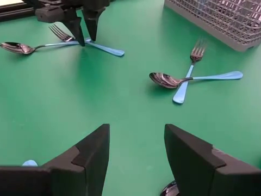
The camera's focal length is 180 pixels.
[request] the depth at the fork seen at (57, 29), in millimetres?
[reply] 448
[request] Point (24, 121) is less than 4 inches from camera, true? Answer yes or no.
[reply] no
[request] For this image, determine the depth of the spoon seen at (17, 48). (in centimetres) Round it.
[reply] 37
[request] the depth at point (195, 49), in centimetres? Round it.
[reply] 42
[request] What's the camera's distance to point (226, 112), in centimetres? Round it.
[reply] 31
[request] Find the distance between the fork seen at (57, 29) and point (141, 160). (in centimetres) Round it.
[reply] 39
